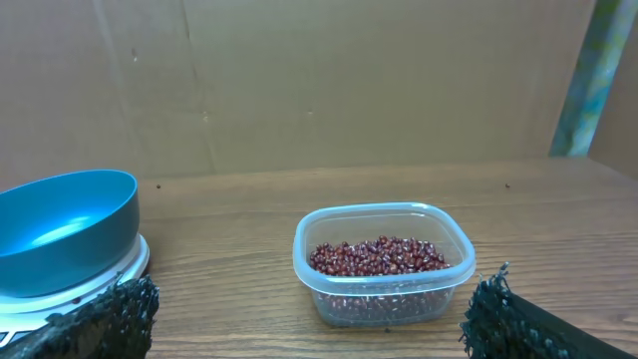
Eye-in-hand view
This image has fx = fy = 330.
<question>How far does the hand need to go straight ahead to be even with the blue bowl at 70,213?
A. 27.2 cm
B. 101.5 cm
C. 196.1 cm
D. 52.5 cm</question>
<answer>A.</answer>
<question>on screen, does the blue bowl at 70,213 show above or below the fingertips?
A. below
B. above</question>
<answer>B.</answer>
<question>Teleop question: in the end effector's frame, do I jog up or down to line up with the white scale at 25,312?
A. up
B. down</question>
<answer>B.</answer>
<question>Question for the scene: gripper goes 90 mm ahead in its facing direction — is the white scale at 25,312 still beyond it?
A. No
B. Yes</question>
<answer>B.</answer>
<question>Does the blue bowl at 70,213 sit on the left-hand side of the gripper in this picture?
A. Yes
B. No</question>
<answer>A.</answer>
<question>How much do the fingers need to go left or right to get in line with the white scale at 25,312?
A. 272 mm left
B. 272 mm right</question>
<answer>A.</answer>
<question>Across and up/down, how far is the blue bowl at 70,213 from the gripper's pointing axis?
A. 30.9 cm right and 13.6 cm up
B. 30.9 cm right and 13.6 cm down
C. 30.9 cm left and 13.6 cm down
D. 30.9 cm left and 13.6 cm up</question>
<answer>C.</answer>
